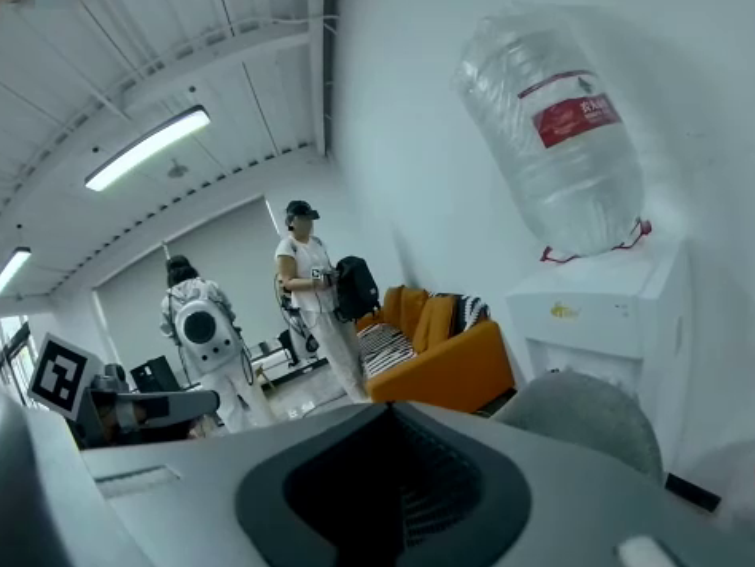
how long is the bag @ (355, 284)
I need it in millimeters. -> 394 mm
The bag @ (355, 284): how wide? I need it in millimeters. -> 267 mm
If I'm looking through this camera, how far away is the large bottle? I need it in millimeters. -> 290 mm
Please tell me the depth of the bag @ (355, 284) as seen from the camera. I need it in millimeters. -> 1565 mm
